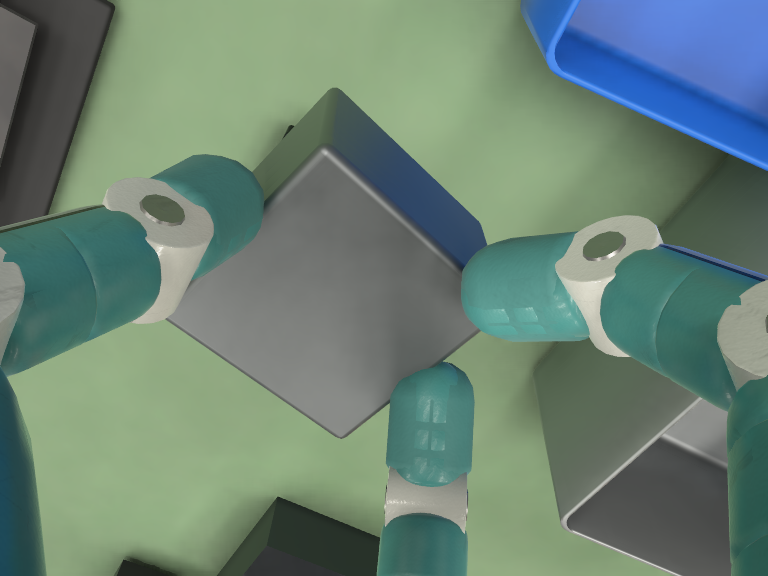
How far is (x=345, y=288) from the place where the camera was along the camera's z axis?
5.14 inches

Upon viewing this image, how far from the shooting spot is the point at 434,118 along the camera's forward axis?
358 mm

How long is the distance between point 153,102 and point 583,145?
232mm

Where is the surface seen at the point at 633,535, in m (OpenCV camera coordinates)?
(0.140, 0.139, 0.378)

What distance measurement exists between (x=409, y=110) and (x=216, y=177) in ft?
0.849

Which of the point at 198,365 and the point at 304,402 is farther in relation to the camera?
the point at 198,365

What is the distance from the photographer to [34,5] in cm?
32.9

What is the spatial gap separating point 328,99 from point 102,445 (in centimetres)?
45.5

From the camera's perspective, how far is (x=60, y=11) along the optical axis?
330mm

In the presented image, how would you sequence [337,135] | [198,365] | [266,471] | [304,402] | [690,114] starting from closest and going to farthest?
[337,135], [304,402], [690,114], [198,365], [266,471]

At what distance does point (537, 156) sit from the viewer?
1.204ft

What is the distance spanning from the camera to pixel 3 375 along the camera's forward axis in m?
0.068

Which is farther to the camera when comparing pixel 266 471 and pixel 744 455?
pixel 266 471

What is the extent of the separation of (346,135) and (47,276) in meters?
0.064

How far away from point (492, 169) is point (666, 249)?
11.16 inches

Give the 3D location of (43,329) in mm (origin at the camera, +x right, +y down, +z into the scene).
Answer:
(-40, 5, 79)

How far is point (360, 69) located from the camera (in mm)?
346

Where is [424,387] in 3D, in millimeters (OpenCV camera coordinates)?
(8, 20, 138)

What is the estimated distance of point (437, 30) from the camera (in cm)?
33.3

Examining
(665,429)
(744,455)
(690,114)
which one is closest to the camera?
(744,455)

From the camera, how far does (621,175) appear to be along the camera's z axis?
14.59 inches

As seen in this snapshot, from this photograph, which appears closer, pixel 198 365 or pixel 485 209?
pixel 485 209

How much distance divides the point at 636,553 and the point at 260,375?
0.306 meters
